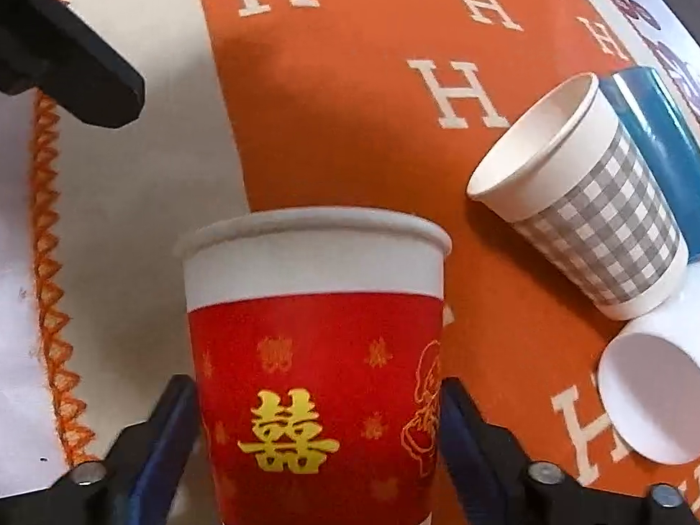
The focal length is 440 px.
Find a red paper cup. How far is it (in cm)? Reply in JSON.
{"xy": [314, 311], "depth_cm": 7.9}
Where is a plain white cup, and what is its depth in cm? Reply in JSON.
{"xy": [665, 379], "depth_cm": 13.0}
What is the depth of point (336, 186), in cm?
16.7
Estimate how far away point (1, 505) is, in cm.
6.2
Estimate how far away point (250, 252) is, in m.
0.08
